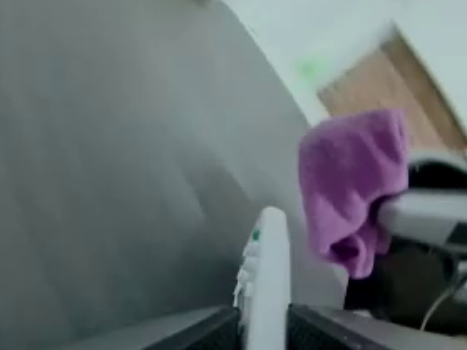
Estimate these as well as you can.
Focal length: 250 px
Operator: How wide should I open the fingers to get around the purple cloth, in centimeters?
Robot: It measures about 5.8 cm.
